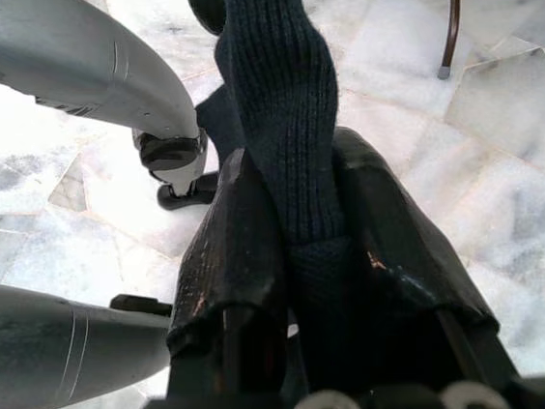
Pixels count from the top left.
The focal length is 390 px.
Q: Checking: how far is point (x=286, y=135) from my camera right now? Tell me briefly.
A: Looking through the camera, point (x=286, y=135) is about 2.5 in away.
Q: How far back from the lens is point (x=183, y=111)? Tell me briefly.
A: The picture puts point (x=183, y=111) at a depth of 16.6 in.
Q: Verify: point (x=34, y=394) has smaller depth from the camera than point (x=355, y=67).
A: Yes.
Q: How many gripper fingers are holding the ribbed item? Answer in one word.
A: Two
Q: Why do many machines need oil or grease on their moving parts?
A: Lubrication reduces friction, so the parts wear more slowly and stay cooler.
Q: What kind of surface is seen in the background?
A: A pale, marble-like tiled floor
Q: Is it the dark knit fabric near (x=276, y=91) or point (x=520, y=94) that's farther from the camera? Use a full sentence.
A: In terms of distance to the camera, between the dark knit fabric near (x=276, y=91) and point (x=520, y=94) the larger belongs to point (x=520, y=94).
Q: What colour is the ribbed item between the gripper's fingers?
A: Dark navy blue
